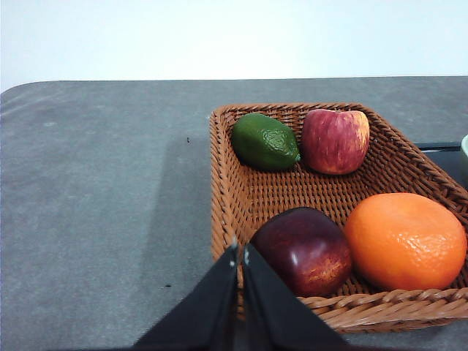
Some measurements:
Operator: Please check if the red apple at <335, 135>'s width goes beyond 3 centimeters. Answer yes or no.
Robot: Yes
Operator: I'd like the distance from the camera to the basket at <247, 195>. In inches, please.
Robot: 13 inches
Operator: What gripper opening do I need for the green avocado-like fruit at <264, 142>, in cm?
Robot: 6 centimeters
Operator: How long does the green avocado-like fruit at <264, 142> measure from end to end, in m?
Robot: 0.08 meters
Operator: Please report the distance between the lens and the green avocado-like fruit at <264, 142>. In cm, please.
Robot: 35 centimeters
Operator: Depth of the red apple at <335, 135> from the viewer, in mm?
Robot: 333 millimeters
